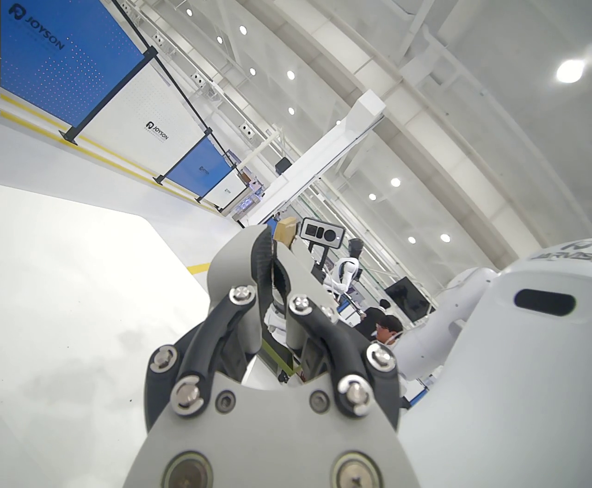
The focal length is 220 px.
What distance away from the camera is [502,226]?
5.75 metres

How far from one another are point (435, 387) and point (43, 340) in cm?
53.1

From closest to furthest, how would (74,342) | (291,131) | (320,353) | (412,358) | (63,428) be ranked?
1. (320,353)
2. (63,428)
3. (74,342)
4. (412,358)
5. (291,131)

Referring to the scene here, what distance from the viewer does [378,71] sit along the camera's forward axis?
19.351 feet

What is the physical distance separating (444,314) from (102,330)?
0.66m

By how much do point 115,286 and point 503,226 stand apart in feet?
27.65

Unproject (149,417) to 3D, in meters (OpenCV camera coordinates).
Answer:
(-0.046, 0.060, 0.073)

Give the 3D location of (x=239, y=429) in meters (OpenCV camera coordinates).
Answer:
(-0.012, 0.055, 0.065)

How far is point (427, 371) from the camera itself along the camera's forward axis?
509 mm

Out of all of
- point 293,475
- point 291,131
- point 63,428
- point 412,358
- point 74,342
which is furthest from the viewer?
point 291,131

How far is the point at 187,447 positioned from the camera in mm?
60

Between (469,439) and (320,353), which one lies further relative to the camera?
(469,439)

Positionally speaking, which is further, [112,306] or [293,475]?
[112,306]

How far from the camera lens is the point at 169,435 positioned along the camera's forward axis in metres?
0.06

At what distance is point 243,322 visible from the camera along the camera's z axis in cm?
10.7

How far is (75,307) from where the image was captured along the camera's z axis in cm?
31.5

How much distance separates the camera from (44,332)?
256 millimetres

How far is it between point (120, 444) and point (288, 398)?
316mm

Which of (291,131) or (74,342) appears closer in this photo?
(74,342)

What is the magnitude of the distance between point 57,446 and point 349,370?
30.7cm

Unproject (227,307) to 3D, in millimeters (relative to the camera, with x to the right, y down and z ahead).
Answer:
(-25, 29, 105)

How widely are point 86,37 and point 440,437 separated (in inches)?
108.16

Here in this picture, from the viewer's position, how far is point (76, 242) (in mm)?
402
